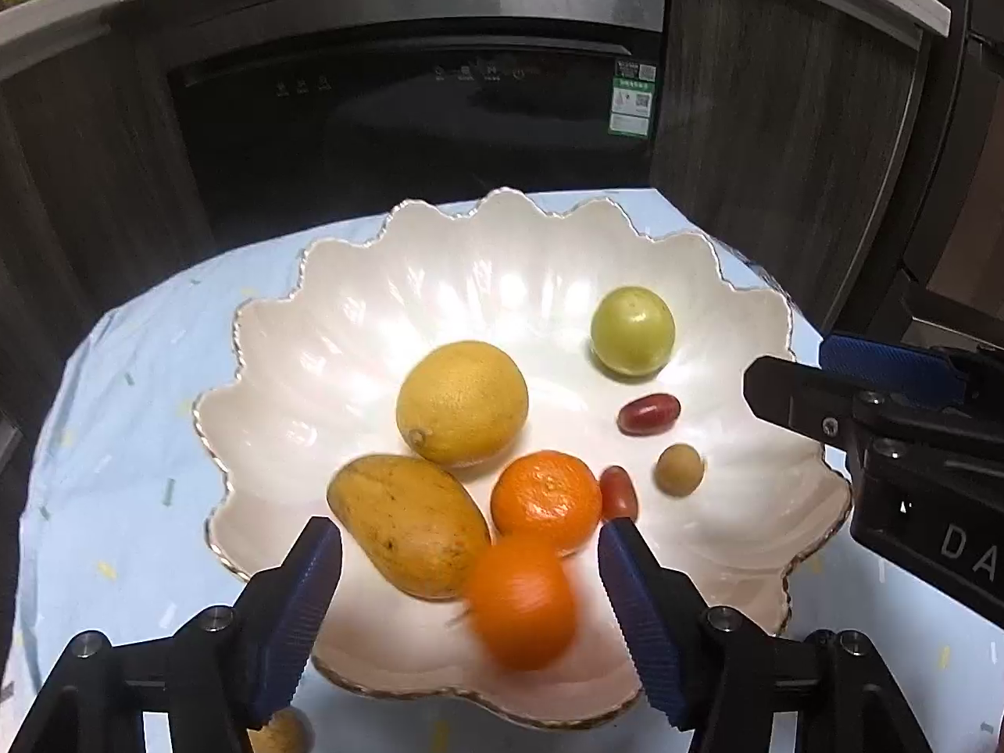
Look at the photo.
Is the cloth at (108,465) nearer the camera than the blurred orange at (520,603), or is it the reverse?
Pretty sure it's the blurred orange.
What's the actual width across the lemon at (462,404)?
Around 5.5 centimeters across.
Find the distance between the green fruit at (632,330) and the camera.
Roughly 23.6 centimeters from the viewpoint.
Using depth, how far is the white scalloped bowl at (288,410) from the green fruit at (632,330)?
That's roughly 17.6 centimeters.
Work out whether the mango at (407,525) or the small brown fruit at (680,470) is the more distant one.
My answer is the small brown fruit.
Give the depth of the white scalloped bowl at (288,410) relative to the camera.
Its depth is about 21.6 centimeters.
